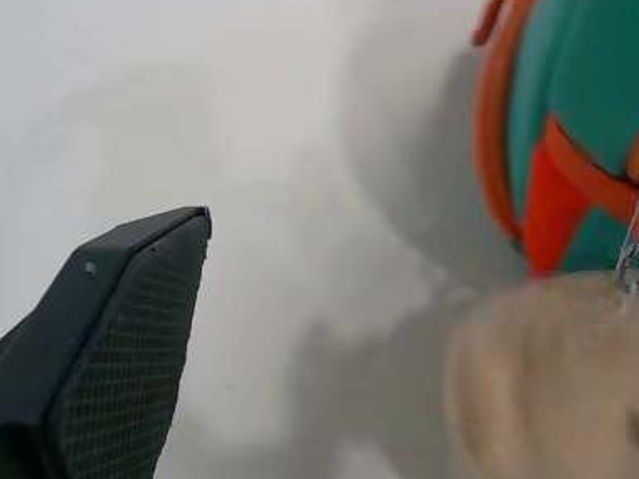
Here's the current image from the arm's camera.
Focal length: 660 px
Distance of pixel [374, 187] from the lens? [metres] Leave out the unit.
0.250
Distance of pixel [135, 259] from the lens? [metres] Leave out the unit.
0.078
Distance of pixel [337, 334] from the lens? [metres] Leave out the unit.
0.222
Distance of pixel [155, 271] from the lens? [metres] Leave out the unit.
0.083
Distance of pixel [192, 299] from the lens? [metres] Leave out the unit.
0.103
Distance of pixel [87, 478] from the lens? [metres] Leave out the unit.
0.069
